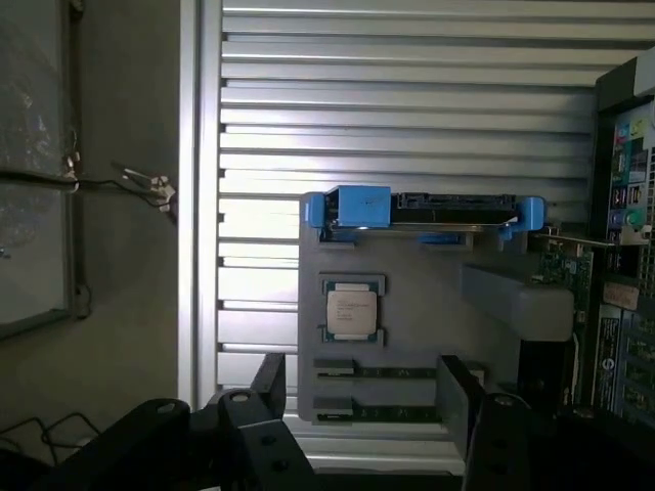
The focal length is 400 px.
Q: Tell me the distance from the camera to the grey holder at <430, 282>.
(A) 21.0 cm
(B) 35.7 cm
A: B
Q: Tell me the distance from the viewpoint to the spot at <197, 223>.
(A) 37.0 cm
(B) 226.9 cm
(C) 67.7 cm
(D) 123.9 cm
A: A
Q: Farther one, the spot at <136, 280> or the spot at <284, 61>?
(A) the spot at <136, 280>
(B) the spot at <284, 61>
A: A
